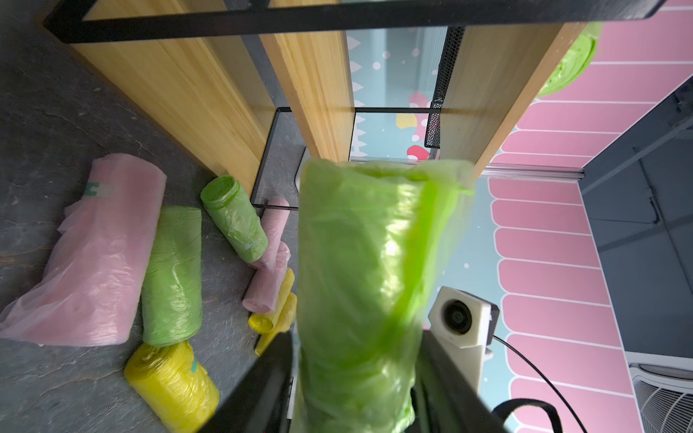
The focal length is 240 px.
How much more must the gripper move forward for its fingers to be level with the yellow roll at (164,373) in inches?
Still 3.3 inches.

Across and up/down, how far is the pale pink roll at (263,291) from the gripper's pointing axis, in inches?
It's 6.1 inches to the left and 9.2 inches down in the gripper's frame.

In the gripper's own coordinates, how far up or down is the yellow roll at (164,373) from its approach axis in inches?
6.2 inches down in the tool frame.

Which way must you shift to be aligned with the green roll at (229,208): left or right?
That's left.

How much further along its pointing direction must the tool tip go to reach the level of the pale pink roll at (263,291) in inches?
About 10.5 inches.

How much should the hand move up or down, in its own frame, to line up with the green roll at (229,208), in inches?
The gripper's vertical error to the green roll at (229,208), expressed in its own frame, is 2.2 inches down.

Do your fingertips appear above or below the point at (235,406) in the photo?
In the photo, the fingertips are above the point at (235,406).

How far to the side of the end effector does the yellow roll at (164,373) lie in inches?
Close to 7.3 inches to the left.

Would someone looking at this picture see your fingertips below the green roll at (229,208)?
Yes.

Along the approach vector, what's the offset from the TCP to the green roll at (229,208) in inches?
9.0 inches or so.

